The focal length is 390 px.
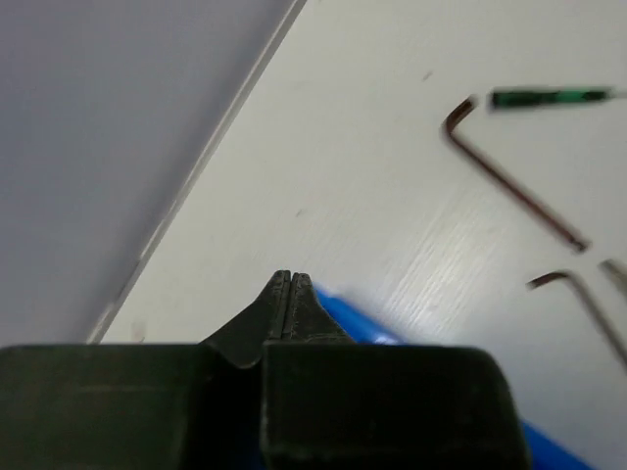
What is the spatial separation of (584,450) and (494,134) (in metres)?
0.270

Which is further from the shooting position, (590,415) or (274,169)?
(274,169)

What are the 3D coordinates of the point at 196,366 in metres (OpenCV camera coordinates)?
(-0.011, 0.013, 0.038)

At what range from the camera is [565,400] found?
11.55 inches

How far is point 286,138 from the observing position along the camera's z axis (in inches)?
18.40

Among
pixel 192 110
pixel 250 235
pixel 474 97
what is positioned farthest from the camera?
pixel 192 110

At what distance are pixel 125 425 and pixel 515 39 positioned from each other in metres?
0.463

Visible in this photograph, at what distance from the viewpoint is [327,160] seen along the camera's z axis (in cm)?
43.6

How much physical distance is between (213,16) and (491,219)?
393 millimetres

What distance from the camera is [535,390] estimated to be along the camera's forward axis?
0.303m

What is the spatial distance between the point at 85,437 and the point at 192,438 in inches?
0.42

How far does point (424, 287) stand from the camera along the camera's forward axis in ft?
1.176

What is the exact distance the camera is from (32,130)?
0.374 metres

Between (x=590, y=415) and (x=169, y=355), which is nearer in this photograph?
(x=169, y=355)

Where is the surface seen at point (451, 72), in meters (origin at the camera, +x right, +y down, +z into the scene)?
(0.151, -0.173, 0.397)

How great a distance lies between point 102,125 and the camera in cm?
42.3

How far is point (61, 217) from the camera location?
0.437 metres
